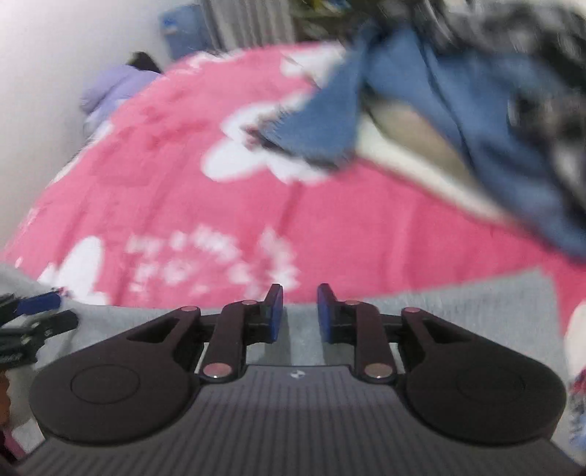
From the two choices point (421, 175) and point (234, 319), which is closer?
point (234, 319)

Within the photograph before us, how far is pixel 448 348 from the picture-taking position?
0.199ft

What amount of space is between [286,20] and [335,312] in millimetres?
1697

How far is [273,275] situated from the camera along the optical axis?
22.6 centimetres

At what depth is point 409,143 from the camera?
25.4cm

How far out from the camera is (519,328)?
147mm

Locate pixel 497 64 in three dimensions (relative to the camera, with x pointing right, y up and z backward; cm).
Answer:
(20.7, 18.2, -17.9)

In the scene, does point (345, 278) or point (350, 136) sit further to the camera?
point (350, 136)

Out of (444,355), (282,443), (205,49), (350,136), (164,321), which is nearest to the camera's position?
(282,443)

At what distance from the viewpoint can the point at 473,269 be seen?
19.9 centimetres

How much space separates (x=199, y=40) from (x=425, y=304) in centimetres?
183.1

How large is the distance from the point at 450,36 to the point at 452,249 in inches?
9.73

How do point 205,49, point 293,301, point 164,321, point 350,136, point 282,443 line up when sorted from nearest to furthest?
point 282,443
point 164,321
point 293,301
point 350,136
point 205,49

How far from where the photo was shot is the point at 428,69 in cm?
24.7

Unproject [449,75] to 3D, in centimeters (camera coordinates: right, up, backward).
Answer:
(16.7, 18.2, -22.7)

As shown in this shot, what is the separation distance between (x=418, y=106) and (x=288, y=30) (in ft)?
4.846

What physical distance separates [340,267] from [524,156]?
0.681 ft

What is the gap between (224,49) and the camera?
136.0 centimetres

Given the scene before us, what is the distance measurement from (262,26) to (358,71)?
143.0 cm

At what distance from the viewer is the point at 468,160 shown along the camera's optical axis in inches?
8.40

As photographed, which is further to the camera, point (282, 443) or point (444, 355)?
point (444, 355)

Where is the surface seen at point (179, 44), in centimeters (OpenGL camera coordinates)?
(-72.1, 117.9, -121.2)

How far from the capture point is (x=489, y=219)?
0.216 m
